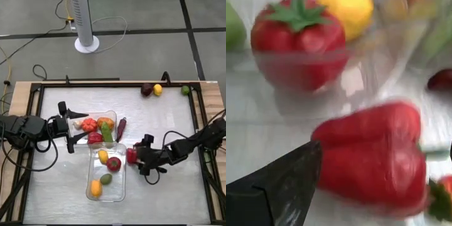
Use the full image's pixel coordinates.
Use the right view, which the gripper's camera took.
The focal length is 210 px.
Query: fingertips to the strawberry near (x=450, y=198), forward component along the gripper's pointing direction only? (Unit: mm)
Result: 14mm
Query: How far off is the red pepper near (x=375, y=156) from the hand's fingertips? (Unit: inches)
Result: 0.3in
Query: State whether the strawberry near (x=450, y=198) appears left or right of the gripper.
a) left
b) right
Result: b
